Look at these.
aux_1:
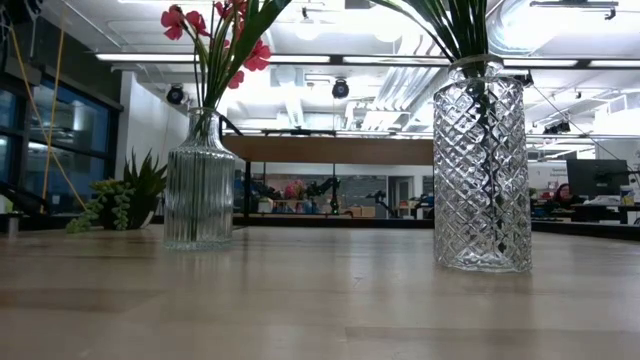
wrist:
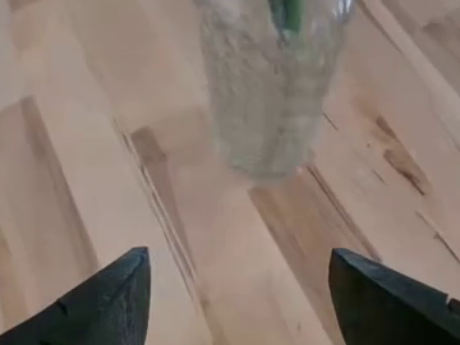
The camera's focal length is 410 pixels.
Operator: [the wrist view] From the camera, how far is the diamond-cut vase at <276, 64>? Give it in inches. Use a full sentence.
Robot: Along the camera's viewing axis, the diamond-cut vase at <276, 64> is 5.2 inches out.
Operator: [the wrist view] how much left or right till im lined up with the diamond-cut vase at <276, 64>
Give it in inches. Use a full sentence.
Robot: The off-center distance of the diamond-cut vase at <276, 64> from the gripper centerline is 0.5 inches right.
